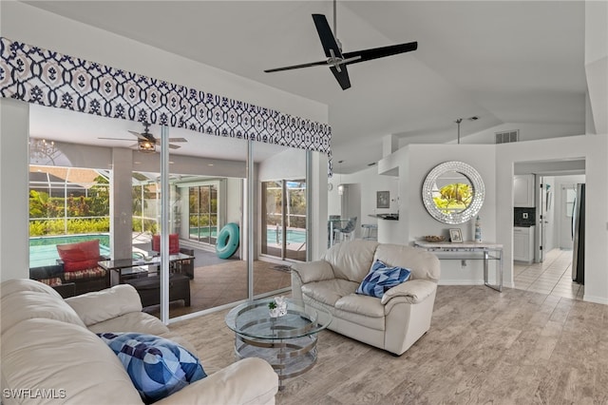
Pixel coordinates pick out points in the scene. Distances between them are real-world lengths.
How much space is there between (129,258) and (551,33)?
4.70 m

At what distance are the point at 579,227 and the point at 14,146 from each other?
24.7 ft

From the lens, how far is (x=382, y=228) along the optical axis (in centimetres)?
708

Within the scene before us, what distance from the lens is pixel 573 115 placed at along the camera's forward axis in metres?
5.97

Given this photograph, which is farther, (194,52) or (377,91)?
(377,91)

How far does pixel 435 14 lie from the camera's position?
2928 mm

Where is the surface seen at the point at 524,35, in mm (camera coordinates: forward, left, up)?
(3049, -2102, 1587)

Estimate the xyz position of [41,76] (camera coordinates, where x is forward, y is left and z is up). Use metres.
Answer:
(2.54, 2.08, 1.00)

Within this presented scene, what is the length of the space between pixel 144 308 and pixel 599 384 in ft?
13.4

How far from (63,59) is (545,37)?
4.31 meters

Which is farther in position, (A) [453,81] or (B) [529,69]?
(A) [453,81]

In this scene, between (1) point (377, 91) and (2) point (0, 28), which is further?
(1) point (377, 91)

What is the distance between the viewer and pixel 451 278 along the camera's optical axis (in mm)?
5285

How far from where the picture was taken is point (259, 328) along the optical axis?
2.54 metres

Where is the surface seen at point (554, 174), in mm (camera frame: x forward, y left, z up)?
(6656, -5201, 582)

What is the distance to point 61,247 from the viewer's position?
301cm

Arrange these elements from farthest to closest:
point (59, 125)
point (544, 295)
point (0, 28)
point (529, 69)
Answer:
point (544, 295)
point (529, 69)
point (59, 125)
point (0, 28)

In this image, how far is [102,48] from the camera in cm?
291

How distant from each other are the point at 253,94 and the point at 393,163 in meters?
3.56

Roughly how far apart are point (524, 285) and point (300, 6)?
528 cm

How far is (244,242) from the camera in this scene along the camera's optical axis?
436 cm

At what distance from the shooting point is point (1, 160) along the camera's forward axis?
2.50 m

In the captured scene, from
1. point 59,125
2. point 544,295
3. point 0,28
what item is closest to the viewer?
point 0,28
